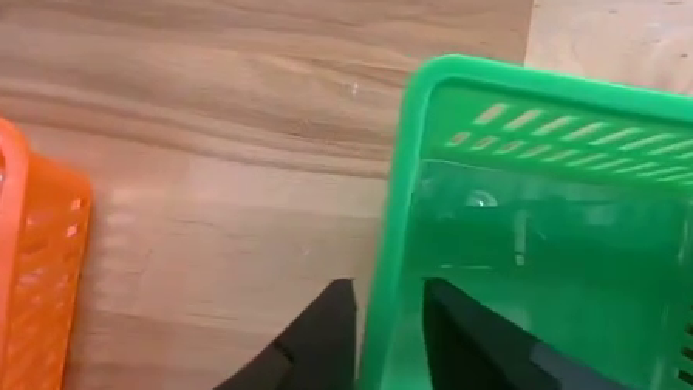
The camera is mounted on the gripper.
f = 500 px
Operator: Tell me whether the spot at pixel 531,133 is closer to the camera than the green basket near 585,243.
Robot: Yes.
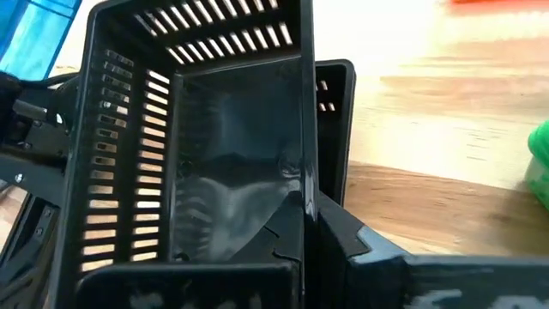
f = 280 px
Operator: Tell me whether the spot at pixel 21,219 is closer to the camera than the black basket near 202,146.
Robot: No.
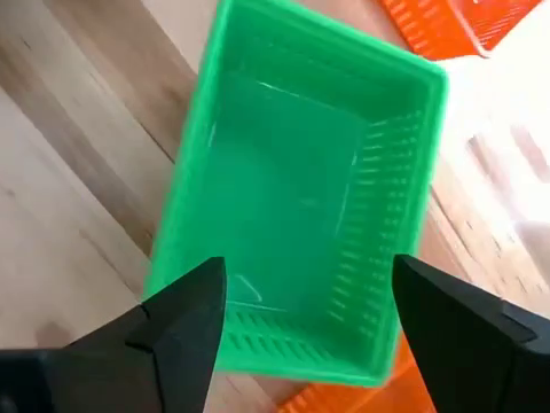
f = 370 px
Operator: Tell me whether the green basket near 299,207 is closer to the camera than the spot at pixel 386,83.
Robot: No.
